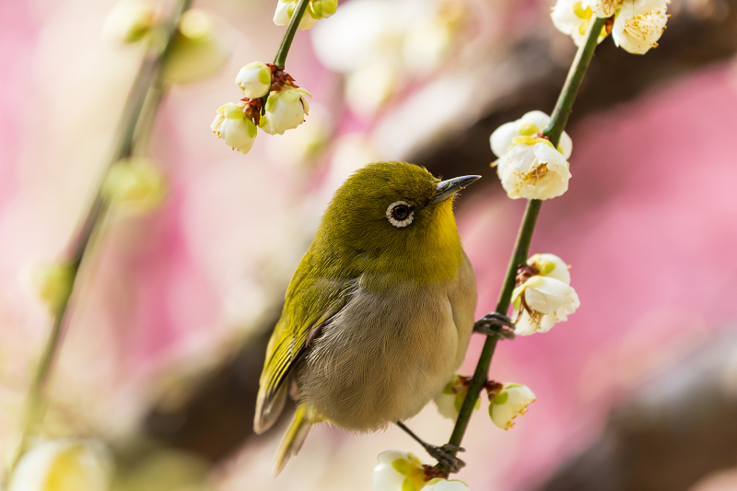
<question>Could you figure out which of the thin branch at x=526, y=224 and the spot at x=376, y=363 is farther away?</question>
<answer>spot at x=376, y=363</answer>
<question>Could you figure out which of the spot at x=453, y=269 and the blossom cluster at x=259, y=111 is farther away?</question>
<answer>spot at x=453, y=269</answer>
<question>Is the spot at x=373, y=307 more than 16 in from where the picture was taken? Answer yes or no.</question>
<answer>no</answer>
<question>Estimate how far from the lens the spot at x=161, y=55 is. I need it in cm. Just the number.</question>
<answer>22.2</answer>
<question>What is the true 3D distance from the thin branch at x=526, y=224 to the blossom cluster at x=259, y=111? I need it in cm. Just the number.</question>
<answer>7.2</answer>
